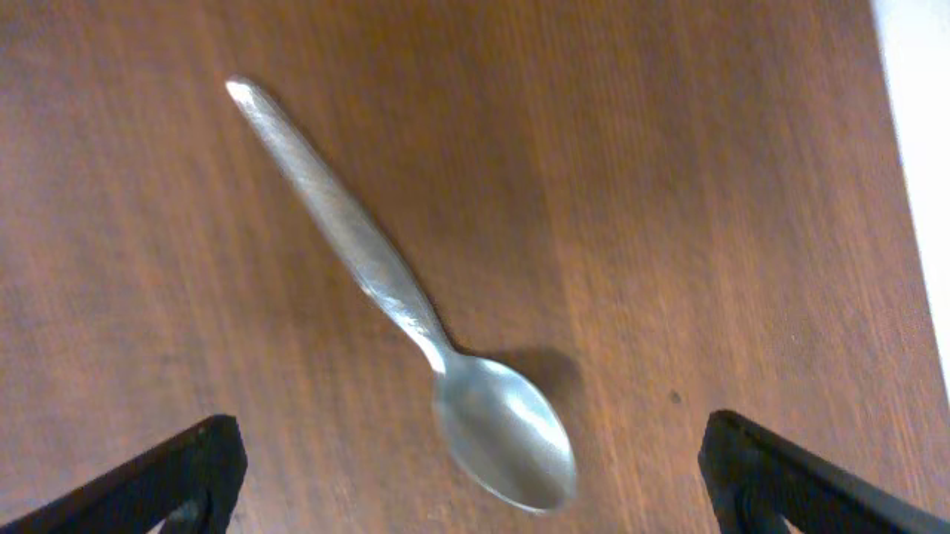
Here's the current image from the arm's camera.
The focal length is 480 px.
Prompt: How much distance separates the camera from the metal spoon? I need it in cm. Answer in JSON.
Response: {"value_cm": 13.9}

Prompt: Looking at the image, how far left or right of the fingertips is the metal spoon? I need it in cm. Answer in JSON. Use signs: + is right.
Response: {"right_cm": 0.8}

